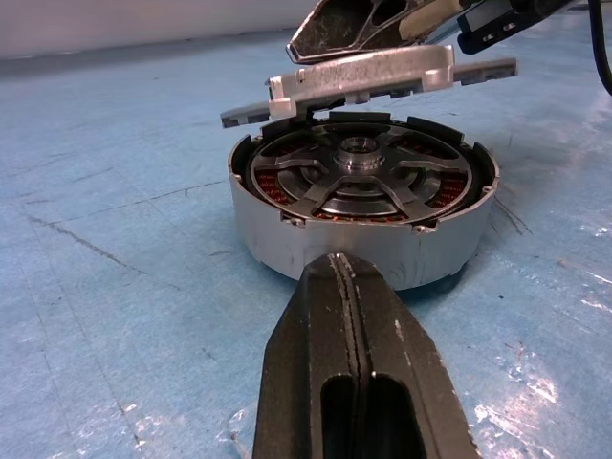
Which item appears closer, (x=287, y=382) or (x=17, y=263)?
(x=287, y=382)

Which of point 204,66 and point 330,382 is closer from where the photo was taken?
point 330,382

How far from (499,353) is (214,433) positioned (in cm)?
8.1

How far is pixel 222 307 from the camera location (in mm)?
123

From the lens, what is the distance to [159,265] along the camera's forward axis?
14.0 cm

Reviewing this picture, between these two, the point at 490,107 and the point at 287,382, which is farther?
the point at 490,107

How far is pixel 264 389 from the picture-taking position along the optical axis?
6.1 cm

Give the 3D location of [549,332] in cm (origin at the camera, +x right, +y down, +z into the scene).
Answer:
(7.4, 3.0, 11.3)

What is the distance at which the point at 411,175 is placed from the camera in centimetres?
13.1

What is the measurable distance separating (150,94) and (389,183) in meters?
0.29

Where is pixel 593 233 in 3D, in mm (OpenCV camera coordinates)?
(120, 0, 154)

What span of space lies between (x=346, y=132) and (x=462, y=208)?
6.2 cm

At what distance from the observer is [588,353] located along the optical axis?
0.350 feet

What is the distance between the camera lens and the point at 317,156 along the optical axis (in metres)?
0.14

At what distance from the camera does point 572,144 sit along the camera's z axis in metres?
0.23

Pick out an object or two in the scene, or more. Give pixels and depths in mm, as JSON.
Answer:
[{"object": "lid", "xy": [362, 75], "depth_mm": 97}, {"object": "spoked rotor", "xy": [369, 177], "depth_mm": 126}, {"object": "motor housing", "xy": [316, 245], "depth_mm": 107}]

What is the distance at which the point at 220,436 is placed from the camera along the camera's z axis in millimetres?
89

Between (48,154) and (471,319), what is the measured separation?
0.807 feet
